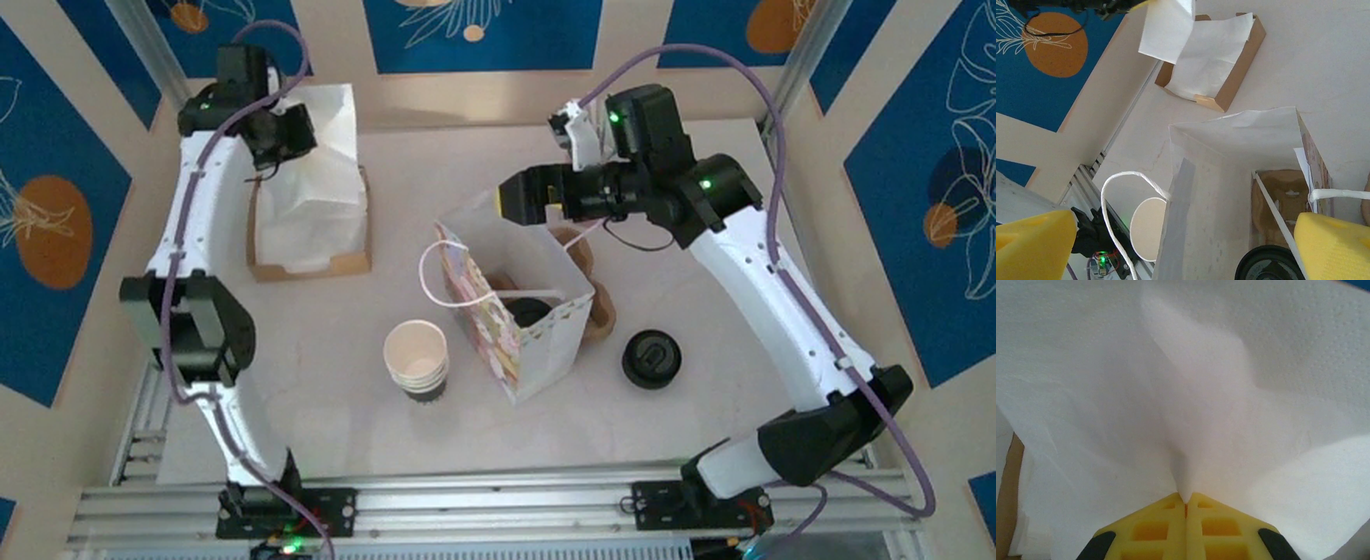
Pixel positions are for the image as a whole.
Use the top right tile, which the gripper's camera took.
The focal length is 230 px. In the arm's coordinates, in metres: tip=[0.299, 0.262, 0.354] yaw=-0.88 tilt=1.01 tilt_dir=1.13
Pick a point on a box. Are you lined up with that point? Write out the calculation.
Box: pixel (1229, 93)
Spot straight below the gripper: (1307, 235)
Offset right in the picture ≈ -0.096 m
Offset up in the picture ≈ 0.284 m
Picture right, in the arm's axes = (cos(yaw), sin(yaw)) = (cos(-0.88), sin(-0.88)) = (0.637, -0.771)
Picture up, in the arm's axes = (-sin(yaw), cos(yaw)) = (0.771, 0.637)
Move = offset right × picture right + offset up × picture up = -0.096 × (0.637, -0.771) + 0.284 × (0.771, 0.637) = (0.158, 0.255) m
New position = tip + move = (0.299, 0.262) + (0.158, 0.255) = (0.457, 0.517) m
Length of the move = √(0.158² + 0.255²) = 0.300 m
Lined up (within 0.02 m)? 0.300 ≥ 0.02, so no
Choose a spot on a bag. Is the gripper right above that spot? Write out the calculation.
Bag: pixel (1229, 140)
Spot straight below the gripper: (1307, 235)
Offset right in the picture ≈ -0.027 m
Offset up in the picture ≈ 0.087 m
Picture right, in the arm's axes = (cos(yaw), sin(yaw)) = (cos(-0.88), sin(-0.88)) = (0.637, -0.771)
Picture up, in the arm's axes = (-sin(yaw), cos(yaw)) = (0.771, 0.637)
Move = offset right × picture right + offset up × picture up = -0.027 × (0.637, -0.771) + 0.087 × (0.771, 0.637) = (0.050, 0.076) m
New position = tip + move = (0.299, 0.262) + (0.050, 0.076) = (0.349, 0.338) m
Length of the move = √(0.050² + 0.076²) = 0.091 m
Lined up (within 0.02 m)? 0.091 ≥ 0.02, so no
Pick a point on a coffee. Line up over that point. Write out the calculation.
Coffee: pixel (1266, 265)
Spot straight below the gripper: (1307, 235)
Offset right in the picture ≈ -0.028 m
Offset up in the picture ≈ -0.033 m
Picture right, in the arm's axes = (cos(yaw), sin(yaw)) = (cos(-0.88), sin(-0.88)) = (0.637, -0.771)
Picture up, in the arm's axes = (-sin(yaw), cos(yaw)) = (0.771, 0.637)
Move = offset right × picture right + offset up × picture up = -0.028 × (0.637, -0.771) + (-0.033) × (0.771, 0.637) = (-0.043, 0.001) m
New position = tip + move = (0.299, 0.262) + (-0.043, 0.001) = (0.256, 0.263) m
Length of the move = √((-0.043)² + 0.001²) = 0.043 m
Lined up before the move (within 0.02 m)? 0.043 ≥ 0.02, so no
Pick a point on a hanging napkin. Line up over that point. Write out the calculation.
Hanging napkin: pixel (1165, 29)
Spot straight below the gripper: (1307, 235)
Offset right in the picture ≈ -0.113 m
Offset up in the picture ≈ 0.293 m
Picture right, in the arm's axes = (cos(yaw), sin(yaw)) = (cos(-0.88), sin(-0.88)) = (0.637, -0.771)
Picture up, in the arm's axes = (-sin(yaw), cos(yaw)) = (0.771, 0.637)
Move = offset right × picture right + offset up × picture up = -0.113 × (0.637, -0.771) + 0.293 × (0.771, 0.637) = (0.154, 0.274) m
New position = tip + move = (0.299, 0.262) + (0.154, 0.274) = (0.453, 0.536) m
Length of the move = √(0.154² + 0.274²) = 0.314 m
Lined up before the move (within 0.02 m)? 0.314 ≥ 0.02, so no
